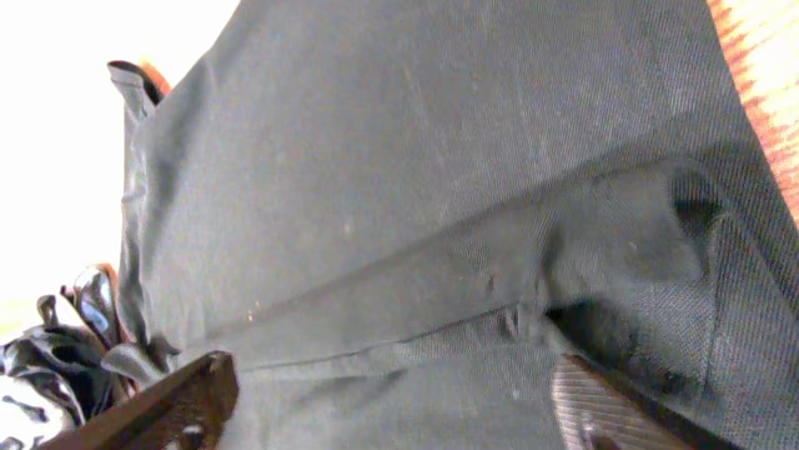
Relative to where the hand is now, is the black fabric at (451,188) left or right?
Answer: right
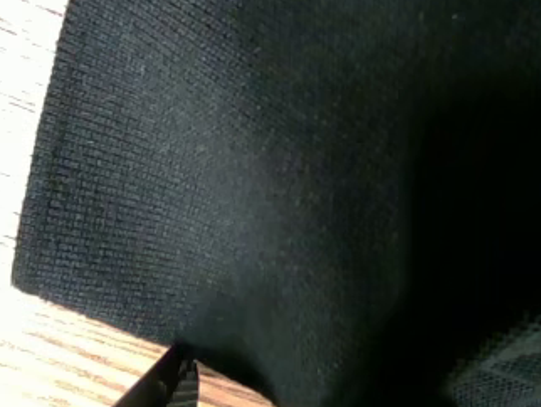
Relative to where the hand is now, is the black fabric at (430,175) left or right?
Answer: right
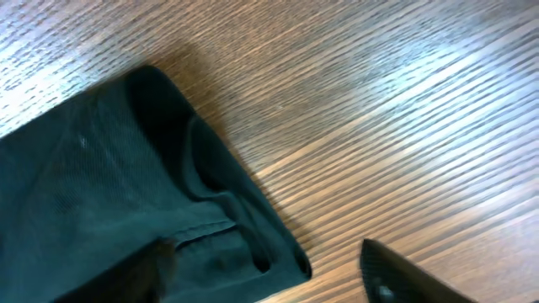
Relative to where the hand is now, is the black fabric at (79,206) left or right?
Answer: left
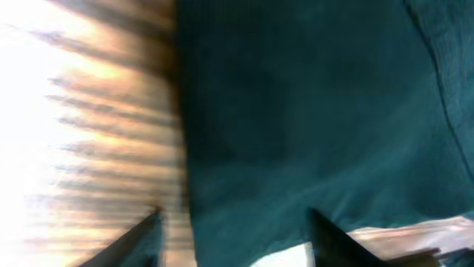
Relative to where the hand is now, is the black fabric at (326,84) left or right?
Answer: right
